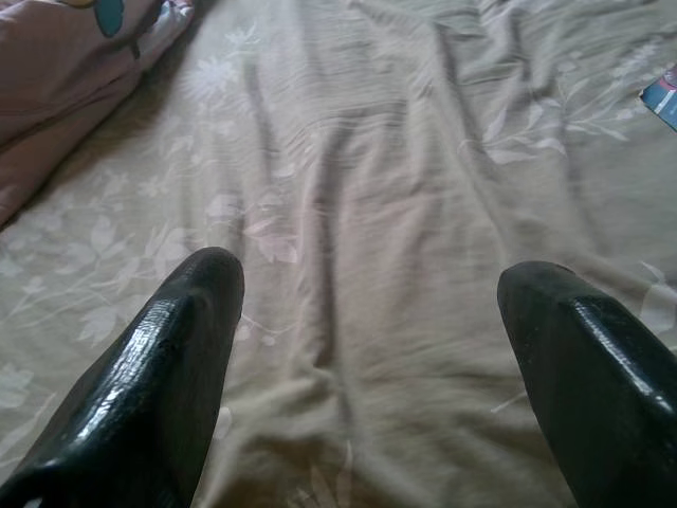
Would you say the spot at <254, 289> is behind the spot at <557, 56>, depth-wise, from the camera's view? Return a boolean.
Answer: False
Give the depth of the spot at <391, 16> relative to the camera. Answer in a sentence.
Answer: It's roughly 0.528 metres from the lens.
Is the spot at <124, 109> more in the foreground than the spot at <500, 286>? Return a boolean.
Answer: False
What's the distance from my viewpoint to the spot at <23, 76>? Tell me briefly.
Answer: Maybe 0.450 metres.
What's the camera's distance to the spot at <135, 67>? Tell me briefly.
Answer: About 0.527 metres.
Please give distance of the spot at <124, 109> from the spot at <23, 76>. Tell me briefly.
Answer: 0.103 metres
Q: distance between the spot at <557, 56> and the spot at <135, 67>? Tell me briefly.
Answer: About 0.493 metres.
